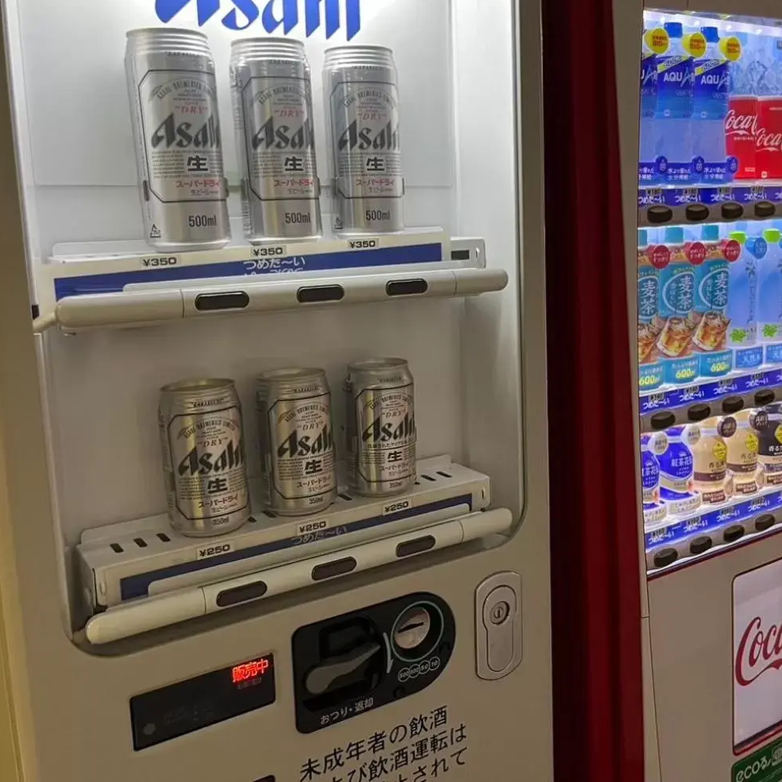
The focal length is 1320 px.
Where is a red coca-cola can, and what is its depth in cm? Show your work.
Position in the image: (772, 137)
Endpoints: (771, 179), (772, 95)
Apparent span = sqrt((772 - 771)^2 + (179 - 95)^2) = 84 px
Actual span: about 10.5 cm
Depth = focal length * actual span / apparent span = 1320 * 10.5 / 84 = 165.0 cm
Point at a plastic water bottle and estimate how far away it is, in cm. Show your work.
Position in the image: (676, 107)
Endpoints: (674, 21), (676, 182)
Apparent span = sqrt((676 - 674)^2 + (182 - 21)^2) = 161 px
Actual span: about 18.9 cm
Depth = focal length * actual span / apparent span = 1320 * 18.9 / 161 = 155.0 cm
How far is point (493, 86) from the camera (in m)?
1.349
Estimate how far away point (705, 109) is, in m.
1.574
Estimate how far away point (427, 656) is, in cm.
130.0
